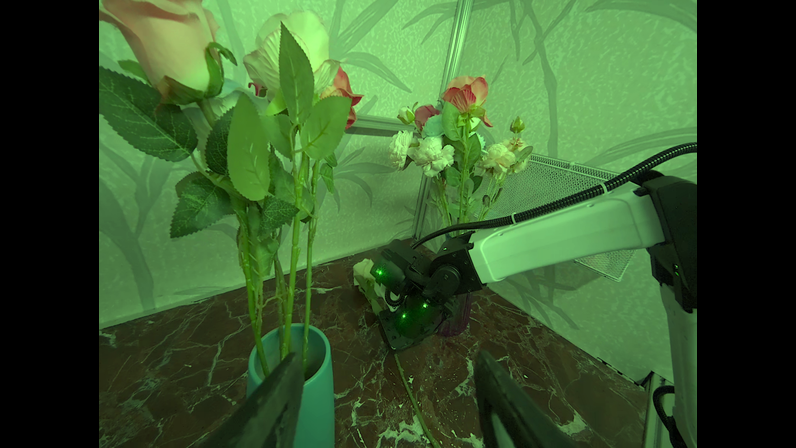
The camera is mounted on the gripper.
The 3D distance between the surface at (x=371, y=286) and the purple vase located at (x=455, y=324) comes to 8.2 inches.
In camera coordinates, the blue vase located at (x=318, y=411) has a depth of 9.0 inches.
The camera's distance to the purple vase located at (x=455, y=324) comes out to 22.2 inches.
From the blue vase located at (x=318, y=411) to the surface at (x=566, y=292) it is 27.8 inches.
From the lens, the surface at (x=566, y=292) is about 27.5 inches away.
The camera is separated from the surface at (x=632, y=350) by 24.4 inches.
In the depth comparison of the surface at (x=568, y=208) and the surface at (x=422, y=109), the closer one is the surface at (x=568, y=208).
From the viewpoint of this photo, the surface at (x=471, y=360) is 21.0 inches away.
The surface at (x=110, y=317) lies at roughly 18.2 inches from the camera.
